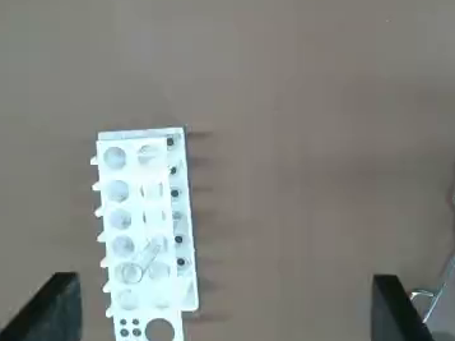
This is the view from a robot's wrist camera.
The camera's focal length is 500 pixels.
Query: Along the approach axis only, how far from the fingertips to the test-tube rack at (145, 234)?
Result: About 325 mm.
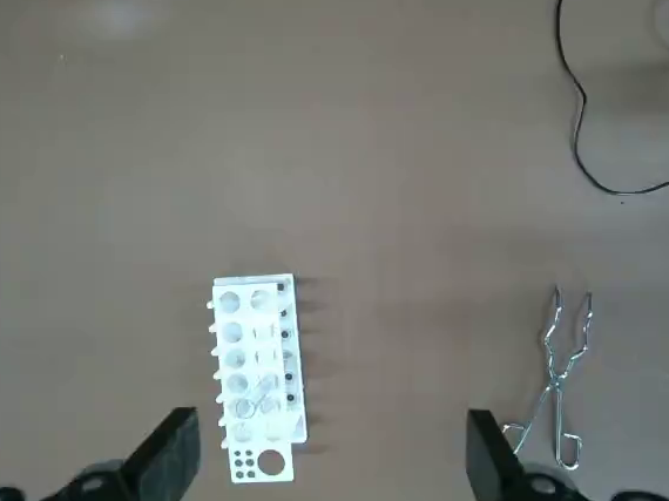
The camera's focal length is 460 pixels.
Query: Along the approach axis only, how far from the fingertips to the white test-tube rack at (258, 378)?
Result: About 324 mm.
